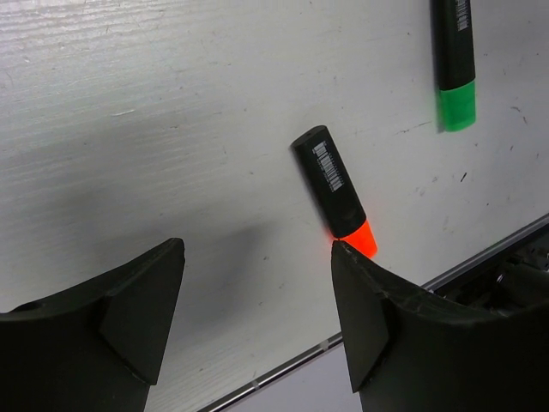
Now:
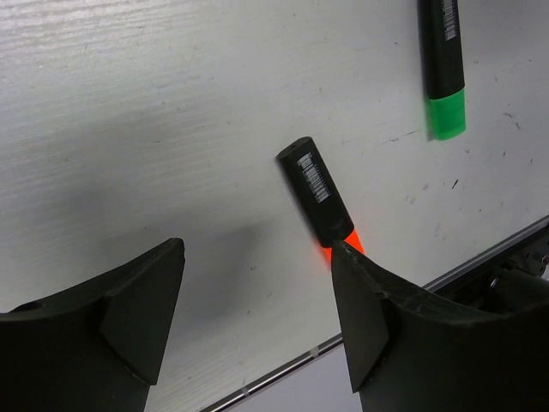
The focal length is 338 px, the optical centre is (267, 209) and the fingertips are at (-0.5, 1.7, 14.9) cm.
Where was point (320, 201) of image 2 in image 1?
[334, 190]
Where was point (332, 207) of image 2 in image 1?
[345, 196]
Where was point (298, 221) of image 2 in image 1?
[310, 210]
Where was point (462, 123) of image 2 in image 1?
[472, 115]
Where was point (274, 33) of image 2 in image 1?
[290, 20]
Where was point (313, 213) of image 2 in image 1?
[326, 202]
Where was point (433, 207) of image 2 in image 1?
[442, 200]
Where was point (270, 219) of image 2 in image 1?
[282, 209]
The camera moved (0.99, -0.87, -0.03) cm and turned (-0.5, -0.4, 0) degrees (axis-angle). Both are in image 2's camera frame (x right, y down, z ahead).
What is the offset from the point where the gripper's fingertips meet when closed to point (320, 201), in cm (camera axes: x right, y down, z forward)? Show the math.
Match in image 1: (334, 190)
Lens distortion: small
Corrected for the turn = (334, 190) rotated by (0.5, 0.4, 0) degrees = (336, 187)
Shift in x = 336 - 320 = 16 px
Pixels from centre = 336 - 267 = 69 px
Depth = (focal length × move right - pixels from centre × move ahead) / shift = (338 × 0.99 - 69 × (-0.03)) / 16 = (334.62 - (-2.07)) / 16 = 336.69 / 16 = 21.0 cm
Right of the camera = (x - centre x) × depth / focal length = (320 - 267) × 21.0 / 338 = 3.3 cm
Down from the camera = (y - centre y) × depth / focal length = (201 - 209) × 21.0 / 338 = -0.5 cm
From the fingertips = (right, down, depth) - fingertips = (3.3, -0.5, 21.0) - (-0.5, 1.7, 14.9) = (3.8, -2.2, 6.1) cm
Between the fingers? no
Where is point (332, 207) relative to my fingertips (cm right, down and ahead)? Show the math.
Match in image 1: (345, 196)
Lens distortion: small
Corrected for the turn = (345, 196) rotated by (0.5, 0.4, 0) degrees = (348, 193)
Shift in x = 348 - 332 = 16 px
Pixels from centre = 348 - 267 = 81 px
Depth = (focal length × move right - pixels from centre × move ahead) / shift = (338 × 0.99 - 81 × (-0.03)) / 16 = (334.62 - (-2.43)) / 16 = 337.05 / 16 = 21.1 cm
Right of the camera = (x - centre x) × depth / focal length = (332 - 267) × 21.1 / 338 = 4.1 cm
Down from the camera = (y - centre y) × depth / focal length = (207 - 209) × 21.1 / 338 = -0.1 cm
From the fingertips = (right, down, depth) - fingertips = (4.1, -0.1, 21.1) - (-0.5, 1.7, 14.9) = (4.6, -1.8, 6.2) cm
Between the fingers? no
